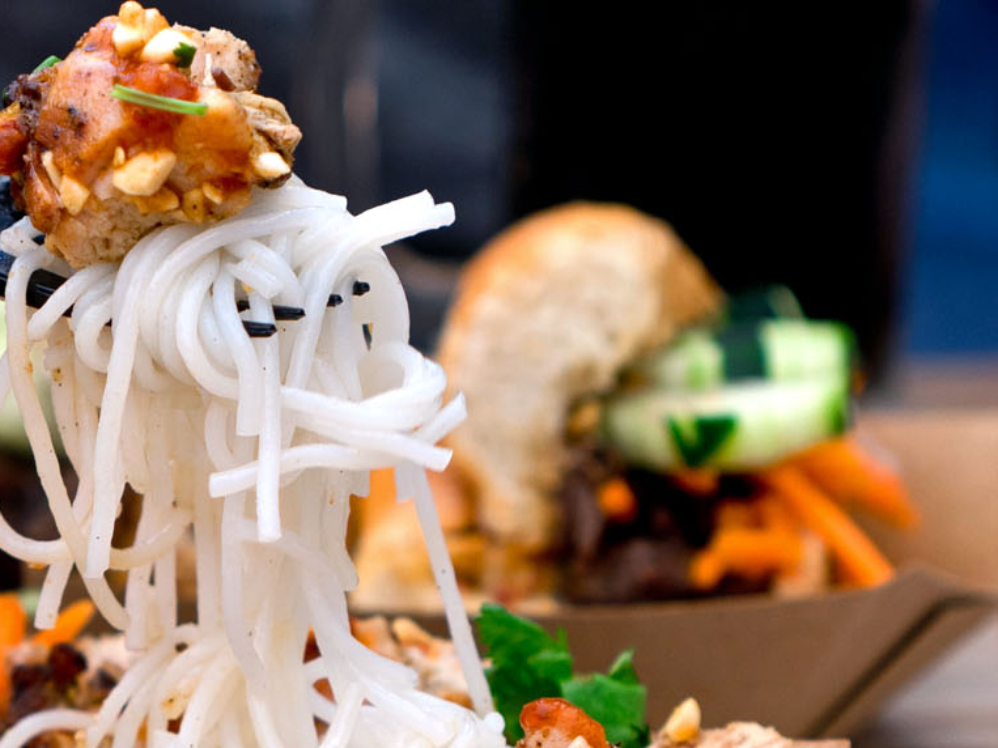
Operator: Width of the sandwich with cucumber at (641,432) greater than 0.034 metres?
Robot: yes
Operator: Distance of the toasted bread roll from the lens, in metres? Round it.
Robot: 0.67 metres
